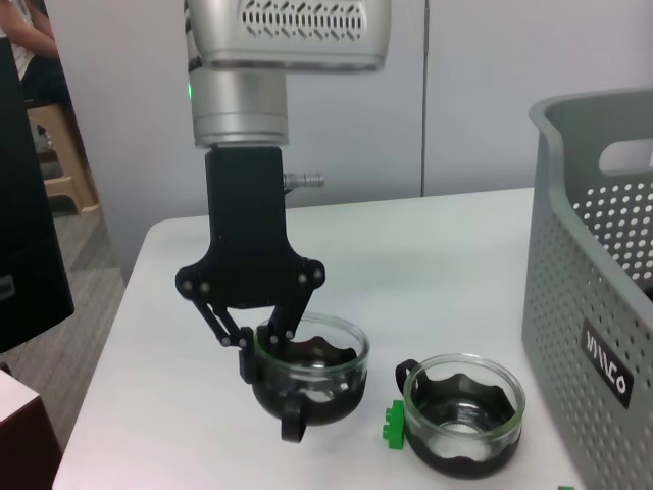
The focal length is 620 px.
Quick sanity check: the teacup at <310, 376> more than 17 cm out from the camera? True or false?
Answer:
True.
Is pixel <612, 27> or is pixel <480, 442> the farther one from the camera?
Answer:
Pixel <612, 27>.
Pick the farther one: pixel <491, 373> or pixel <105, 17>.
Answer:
Pixel <105, 17>.
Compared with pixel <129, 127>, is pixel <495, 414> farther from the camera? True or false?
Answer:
False.
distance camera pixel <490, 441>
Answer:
36.5 cm.
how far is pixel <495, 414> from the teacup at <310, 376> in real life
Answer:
14.4 cm.
